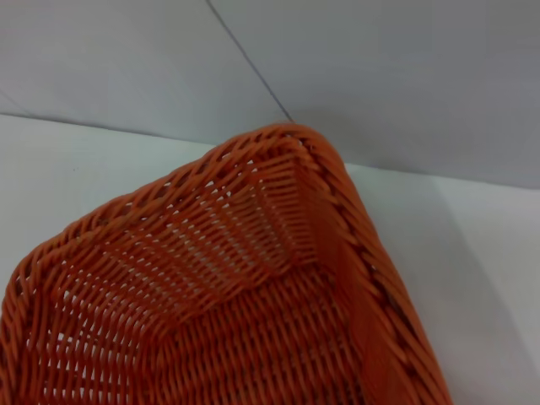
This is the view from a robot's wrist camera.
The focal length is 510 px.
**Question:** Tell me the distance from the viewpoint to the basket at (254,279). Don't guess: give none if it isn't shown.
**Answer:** 32.4 cm

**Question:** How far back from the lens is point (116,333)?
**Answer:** 31.4 cm

